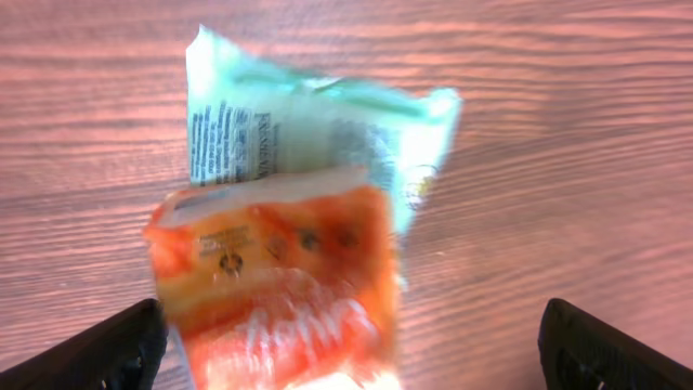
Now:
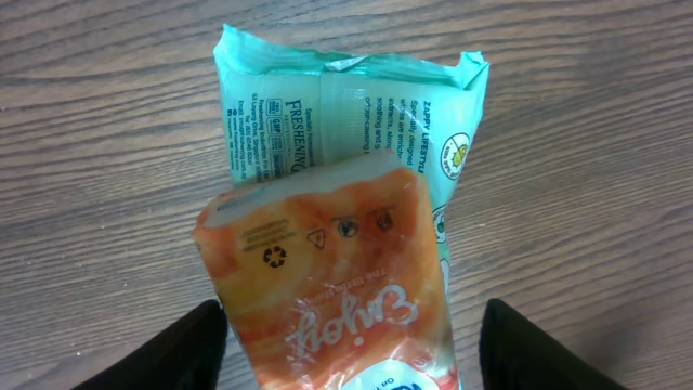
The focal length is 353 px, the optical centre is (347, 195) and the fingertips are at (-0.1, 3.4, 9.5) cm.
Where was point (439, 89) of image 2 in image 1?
[409, 119]
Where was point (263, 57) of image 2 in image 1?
[237, 66]
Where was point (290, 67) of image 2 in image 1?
[264, 79]
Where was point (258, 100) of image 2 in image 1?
[226, 107]
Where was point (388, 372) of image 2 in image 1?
out of view
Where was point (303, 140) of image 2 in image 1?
[268, 154]
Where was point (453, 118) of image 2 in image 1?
[420, 149]
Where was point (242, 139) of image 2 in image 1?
[205, 146]
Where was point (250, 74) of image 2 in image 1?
[221, 80]
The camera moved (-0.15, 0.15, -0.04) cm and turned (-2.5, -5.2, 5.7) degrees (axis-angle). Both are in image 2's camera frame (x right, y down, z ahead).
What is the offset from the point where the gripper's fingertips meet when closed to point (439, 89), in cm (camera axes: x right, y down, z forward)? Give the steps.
Same point in image 1: (409, 119)
Lens distortion: small
Without the rotation = (409, 119) rotated by (2.5, 5.2, -5.7) degrees = (435, 93)
Parallax in x = 435 - 439 = -4 px, too small to triangulate
Estimated depth ≈ 9.1 cm
Right of the camera = (x - centre x) * depth / focal length = (439 - 347) * 9.1 / 353 = 2.4 cm
Down from the camera = (y - centre y) * depth / focal length = (89 - 195) * 9.1 / 353 = -2.7 cm
Offset = (right, down, depth) - fingertips = (2.4, -2.7, 9.1) - (-0.1, 3.4, 9.5) = (2.5, -6.1, -0.4) cm
Between the fingers? no
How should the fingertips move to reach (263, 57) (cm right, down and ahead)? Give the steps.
Same point in image 1: (237, 66)
Lens distortion: small
Without the rotation = (237, 66) rotated by (2.5, 5.2, -5.7) degrees = (257, 62)
Parallax in x = 257 - 263 = -6 px, too small to triangulate
Estimated depth ≈ 9.5 cm
Right of the camera = (x - centre x) * depth / focal length = (263 - 347) * 9.5 / 353 = -2.3 cm
Down from the camera = (y - centre y) * depth / focal length = (57 - 195) * 9.5 / 353 = -3.7 cm
Offset = (right, down, depth) - fingertips = (-2.3, -3.7, 9.5) - (-0.1, 3.4, 9.5) = (-2.2, -7.1, 0.0) cm
Between the fingers? no
